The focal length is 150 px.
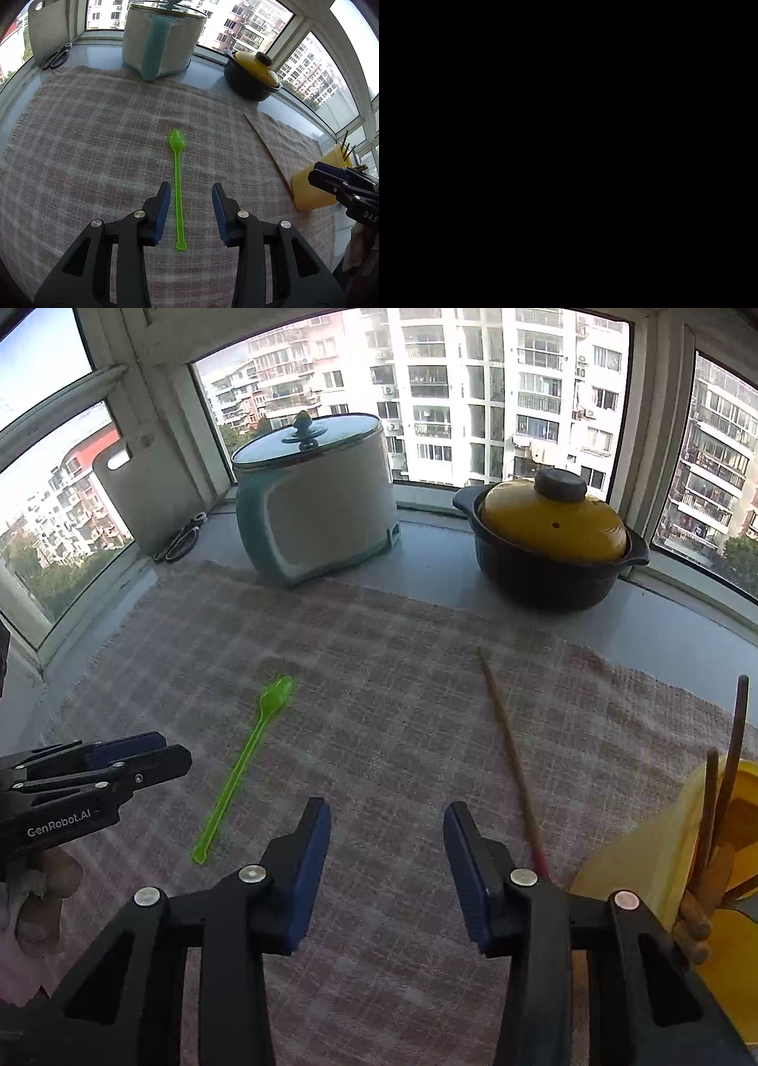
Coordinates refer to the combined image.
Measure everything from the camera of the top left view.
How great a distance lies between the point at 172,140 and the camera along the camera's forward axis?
0.21 meters

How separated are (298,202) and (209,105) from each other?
0.28 meters

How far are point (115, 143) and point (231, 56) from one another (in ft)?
1.03

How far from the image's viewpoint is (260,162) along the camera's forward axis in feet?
0.85

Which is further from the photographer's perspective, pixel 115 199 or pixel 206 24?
pixel 206 24

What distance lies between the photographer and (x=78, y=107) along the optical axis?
0.612 ft

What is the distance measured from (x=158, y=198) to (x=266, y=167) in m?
0.24

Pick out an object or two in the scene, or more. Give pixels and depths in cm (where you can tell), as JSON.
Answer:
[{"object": "checked cloth", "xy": [95, 142], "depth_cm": 17.5}, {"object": "cutting board", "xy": [49, 26]}, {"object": "yellow lid", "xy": [252, 64], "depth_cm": 28.6}, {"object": "white-and-blue electric pot", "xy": [164, 40], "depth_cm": 17.3}, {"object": "translucent green spoon", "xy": [177, 180], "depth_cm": 19.1}]

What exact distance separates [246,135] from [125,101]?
0.779ft

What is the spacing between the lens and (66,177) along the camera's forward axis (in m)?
0.14

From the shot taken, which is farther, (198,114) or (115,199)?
(198,114)

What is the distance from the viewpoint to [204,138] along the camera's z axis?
24.1cm

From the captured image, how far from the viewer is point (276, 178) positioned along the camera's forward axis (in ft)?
0.84

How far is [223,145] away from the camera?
0.812 feet

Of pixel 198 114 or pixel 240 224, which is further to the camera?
pixel 198 114

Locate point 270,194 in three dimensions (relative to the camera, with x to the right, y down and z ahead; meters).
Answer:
(0.148, 0.083, 0.234)

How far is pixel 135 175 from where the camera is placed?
17.7cm

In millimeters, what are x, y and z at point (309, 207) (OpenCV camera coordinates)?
(249, 120, 210)
